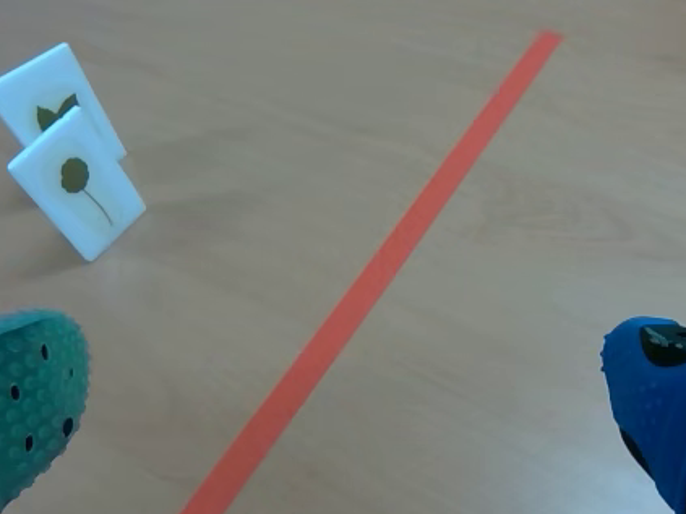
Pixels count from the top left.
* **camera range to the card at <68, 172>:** 15.3 in.
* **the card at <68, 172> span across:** 2.2 in.
